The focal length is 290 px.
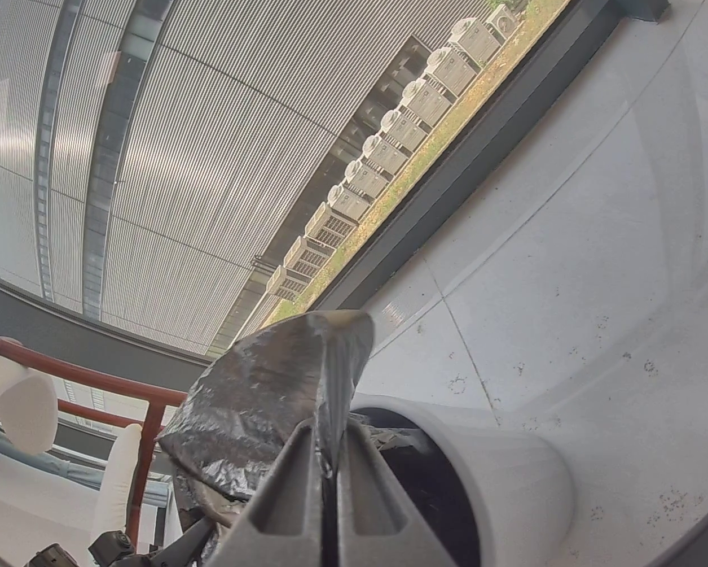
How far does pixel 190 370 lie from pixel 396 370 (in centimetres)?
67.0

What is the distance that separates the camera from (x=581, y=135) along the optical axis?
38.3cm

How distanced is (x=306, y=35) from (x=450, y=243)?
18.74 inches

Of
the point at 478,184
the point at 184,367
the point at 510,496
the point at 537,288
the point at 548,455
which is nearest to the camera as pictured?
the point at 510,496

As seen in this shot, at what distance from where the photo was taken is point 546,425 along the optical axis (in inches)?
12.35

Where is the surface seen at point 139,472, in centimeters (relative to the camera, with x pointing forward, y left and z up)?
(36.2, 35.0, -32.3)

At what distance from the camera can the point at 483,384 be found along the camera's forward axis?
16.07 inches

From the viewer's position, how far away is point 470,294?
0.486 m

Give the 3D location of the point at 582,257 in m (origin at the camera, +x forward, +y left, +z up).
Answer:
(0.347, -0.318, 0.032)

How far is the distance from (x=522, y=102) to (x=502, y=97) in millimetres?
56

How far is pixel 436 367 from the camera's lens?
1.593ft

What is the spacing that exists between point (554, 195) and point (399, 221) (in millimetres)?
313

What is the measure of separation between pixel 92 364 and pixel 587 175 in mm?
1231

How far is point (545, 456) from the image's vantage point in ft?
0.813

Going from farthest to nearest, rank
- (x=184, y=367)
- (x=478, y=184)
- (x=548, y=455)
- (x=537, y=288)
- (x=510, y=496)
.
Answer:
(x=184, y=367), (x=478, y=184), (x=537, y=288), (x=548, y=455), (x=510, y=496)

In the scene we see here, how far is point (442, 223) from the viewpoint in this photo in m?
0.592

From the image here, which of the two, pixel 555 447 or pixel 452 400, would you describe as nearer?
pixel 555 447

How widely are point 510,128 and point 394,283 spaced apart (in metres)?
0.400

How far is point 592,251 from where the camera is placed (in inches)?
13.26

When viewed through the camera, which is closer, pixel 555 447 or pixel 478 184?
pixel 555 447

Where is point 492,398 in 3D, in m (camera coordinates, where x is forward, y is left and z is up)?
(0.386, -0.200, -0.165)

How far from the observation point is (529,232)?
0.429m

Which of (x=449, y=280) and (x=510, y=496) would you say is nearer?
(x=510, y=496)
